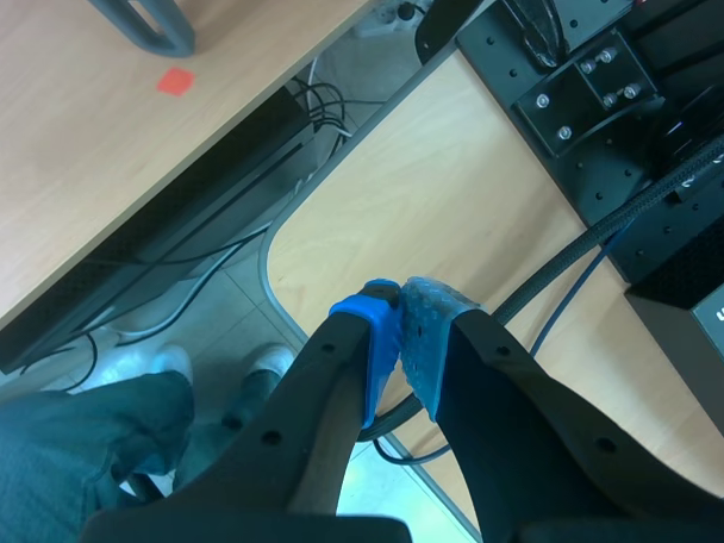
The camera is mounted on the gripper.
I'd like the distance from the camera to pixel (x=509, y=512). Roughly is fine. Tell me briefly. Depth: 0.08m.
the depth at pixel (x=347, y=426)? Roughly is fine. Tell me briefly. Estimated at 0.09m.
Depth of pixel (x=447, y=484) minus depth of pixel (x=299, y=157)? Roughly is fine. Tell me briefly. Just about -0.31m.
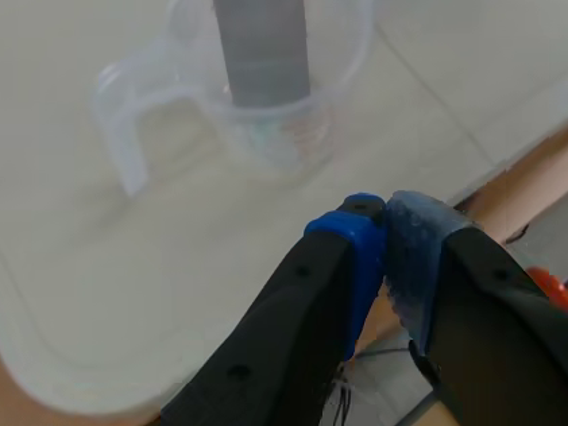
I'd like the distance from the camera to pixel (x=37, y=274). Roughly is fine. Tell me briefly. Depth: 0.28m.
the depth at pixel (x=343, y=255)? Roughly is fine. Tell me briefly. Estimated at 0.10m.
